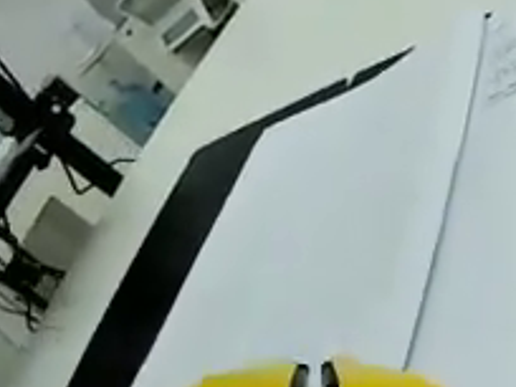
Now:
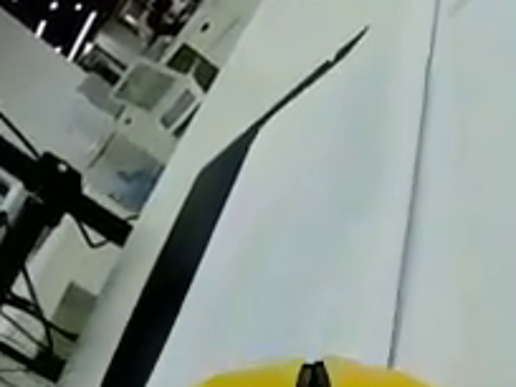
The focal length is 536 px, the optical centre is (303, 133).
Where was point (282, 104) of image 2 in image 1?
[292, 110]
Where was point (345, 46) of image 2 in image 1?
[367, 70]
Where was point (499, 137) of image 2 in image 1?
[513, 309]
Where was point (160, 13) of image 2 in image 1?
out of view
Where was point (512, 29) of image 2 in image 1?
out of view
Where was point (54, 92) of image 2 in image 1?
out of view
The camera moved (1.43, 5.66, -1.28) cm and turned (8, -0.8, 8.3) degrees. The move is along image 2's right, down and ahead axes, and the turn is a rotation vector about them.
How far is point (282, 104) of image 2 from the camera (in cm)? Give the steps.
In image 1: (292, 110)
Lens distortion: small
Without the rotation = (292, 110) rotated by (-8, 0.8, -8.3) degrees = (302, 186)
Disparity in y = 186 - 104 = 82 px
Pixels from centre = 186 - 133 = 53 px
Depth = (focal length × move down - pixels from centre × move ahead) / disparity = (536 × 5.66 - 53 × (-1.28)) / 82 = (3033.76 - (-67.84)) / 82 = 3101.6 / 82 = 37.8 cm
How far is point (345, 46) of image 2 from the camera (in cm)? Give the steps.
In image 1: (367, 70)
Lens distortion: small
Without the rotation = (367, 70) rotated by (-8, 0.8, -8.3) degrees = (370, 136)
Disparity in y = 136 - 46 = 90 px
Pixels from centre = 136 - 133 = 3 px
Depth = (focal length × move down - pixels from centre × move ahead) / disparity = (536 × 5.66 - 3 × (-1.28)) / 90 = (3033.76 - (-3.84)) / 90 = 3037.6 / 90 = 33.8 cm
